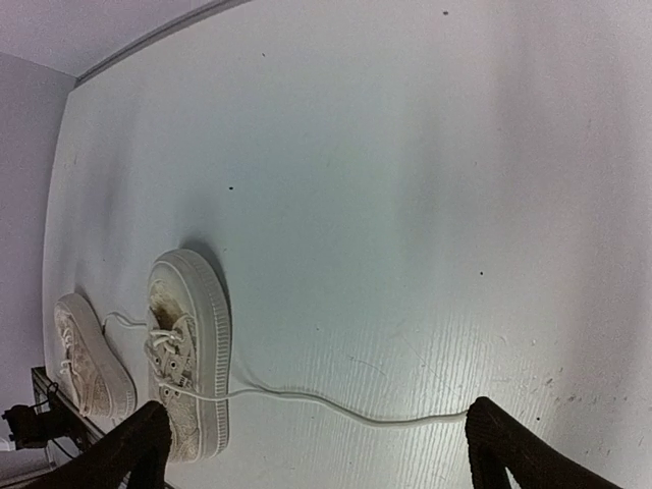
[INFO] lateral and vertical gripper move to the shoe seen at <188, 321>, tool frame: left by 5.2 inches, down by 5.1 inches
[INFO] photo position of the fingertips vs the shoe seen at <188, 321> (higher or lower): lower
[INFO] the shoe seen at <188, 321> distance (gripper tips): 10.8 inches
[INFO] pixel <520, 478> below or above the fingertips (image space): below
